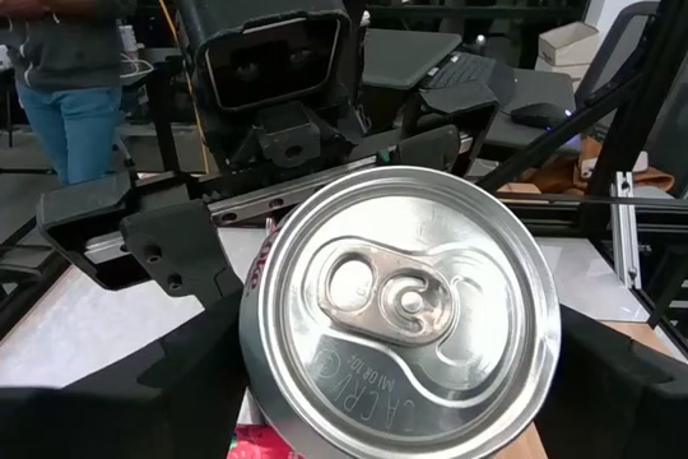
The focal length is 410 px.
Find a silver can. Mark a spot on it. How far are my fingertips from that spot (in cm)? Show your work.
Where the fingertips would meet: pixel (371, 305), depth ~ 11.0 cm
Silver can: pixel (399, 316), depth ~ 8.1 cm
Forward = object depth - fingertip depth = 8.1 - 11.0 = -2.9 cm
Right of the fingertips ~ 0.3 cm
Down from the fingertips ~ -0.3 cm
Total distance = sqrt(forward**2 + right**2 + down**2) = sqrt((-2.9)**2 + 0.3**2 + (-0.3)**2) = 2.9 cm
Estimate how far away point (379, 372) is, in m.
0.078
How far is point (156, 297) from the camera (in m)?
0.487
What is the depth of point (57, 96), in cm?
142.2
